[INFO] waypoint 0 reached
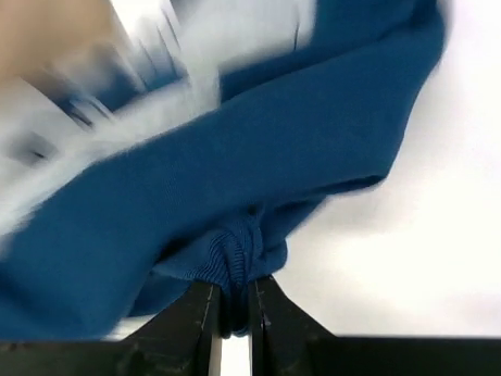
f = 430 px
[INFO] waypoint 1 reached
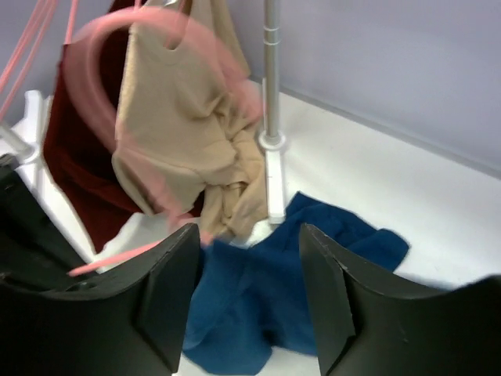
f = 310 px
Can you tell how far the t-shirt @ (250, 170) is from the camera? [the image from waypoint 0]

About 18.5 cm.

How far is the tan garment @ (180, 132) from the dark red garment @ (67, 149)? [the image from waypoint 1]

Estimated: 20.0 cm.

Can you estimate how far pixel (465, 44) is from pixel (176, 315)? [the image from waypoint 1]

Roughly 60.0 cm in a straight line.

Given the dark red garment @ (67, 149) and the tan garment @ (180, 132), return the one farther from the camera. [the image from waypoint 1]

The tan garment is deeper.

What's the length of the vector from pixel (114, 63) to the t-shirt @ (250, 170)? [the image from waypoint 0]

The distance is about 12.1 cm.

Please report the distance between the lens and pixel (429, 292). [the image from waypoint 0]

Around 26.7 cm.

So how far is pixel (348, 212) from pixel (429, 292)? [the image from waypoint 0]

Best guess: 7.2 cm.

